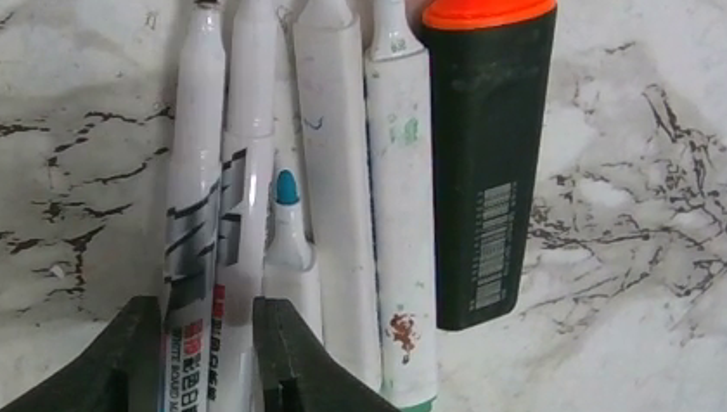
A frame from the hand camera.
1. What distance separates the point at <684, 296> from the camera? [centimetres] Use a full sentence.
The z-distance from the camera to the point at <684, 296> is 23.5cm.
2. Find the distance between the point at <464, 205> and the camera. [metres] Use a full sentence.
The point at <464, 205> lies at roughly 0.161m from the camera.
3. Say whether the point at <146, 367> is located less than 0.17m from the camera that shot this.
Yes.
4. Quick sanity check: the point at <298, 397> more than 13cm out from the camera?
No.
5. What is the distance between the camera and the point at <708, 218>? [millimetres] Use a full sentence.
The z-distance from the camera to the point at <708, 218> is 223mm.
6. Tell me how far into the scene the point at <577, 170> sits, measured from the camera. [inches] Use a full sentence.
The point at <577, 170> is at a depth of 7.6in.
